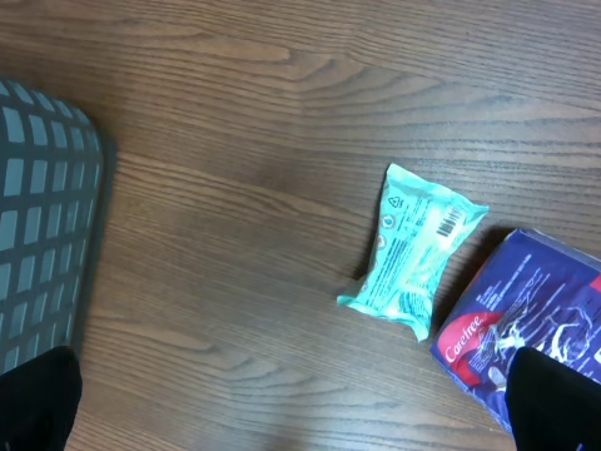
The teal packet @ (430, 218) - right of the hand or not? Reply YES or NO.
YES.

Determine whether the purple pack is positioned to the right of the gripper in the frame. Reply YES or NO.
YES.

How far forward along the tool axis does the purple pack sit relative to the gripper's fingertips, in centimetres?
About 14.0 centimeters.

